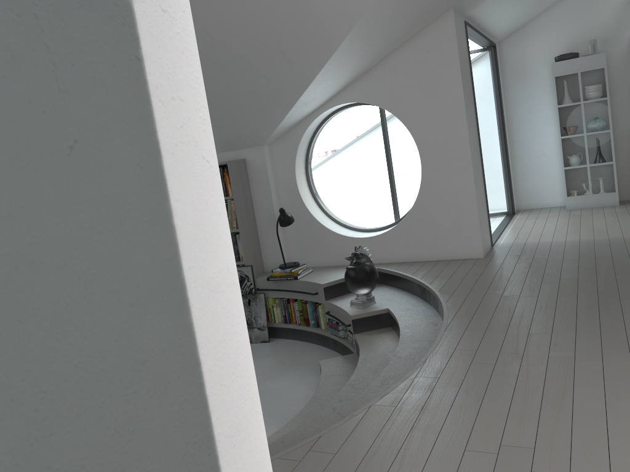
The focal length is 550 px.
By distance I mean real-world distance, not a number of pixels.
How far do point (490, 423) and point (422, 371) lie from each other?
665 mm

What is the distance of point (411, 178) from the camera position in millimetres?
42405

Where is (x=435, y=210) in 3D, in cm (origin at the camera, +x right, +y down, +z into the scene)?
(124, -9, 560)

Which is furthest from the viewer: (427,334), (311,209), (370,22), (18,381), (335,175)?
(335,175)

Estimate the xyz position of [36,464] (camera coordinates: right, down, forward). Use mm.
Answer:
(-358, 315, 701)

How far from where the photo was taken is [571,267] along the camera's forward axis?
463 cm

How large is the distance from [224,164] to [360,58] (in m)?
2.16

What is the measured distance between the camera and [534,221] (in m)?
7.00

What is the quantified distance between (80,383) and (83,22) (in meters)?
0.53

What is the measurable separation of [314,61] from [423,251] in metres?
2.28

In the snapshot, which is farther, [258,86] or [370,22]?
[258,86]

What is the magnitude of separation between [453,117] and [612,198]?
3.25 m

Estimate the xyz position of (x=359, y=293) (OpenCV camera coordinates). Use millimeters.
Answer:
(410, 679, 5012)

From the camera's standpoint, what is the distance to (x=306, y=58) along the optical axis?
186 inches

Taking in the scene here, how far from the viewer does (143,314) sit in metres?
0.89

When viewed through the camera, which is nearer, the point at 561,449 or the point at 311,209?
the point at 561,449

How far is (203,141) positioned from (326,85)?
4.47 m

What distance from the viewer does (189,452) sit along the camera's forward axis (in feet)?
3.12

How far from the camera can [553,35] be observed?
7.52 meters

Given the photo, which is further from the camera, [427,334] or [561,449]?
[427,334]

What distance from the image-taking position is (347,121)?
37430mm

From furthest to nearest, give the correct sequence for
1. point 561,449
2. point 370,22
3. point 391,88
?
point 391,88
point 370,22
point 561,449

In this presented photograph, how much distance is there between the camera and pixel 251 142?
20.3ft
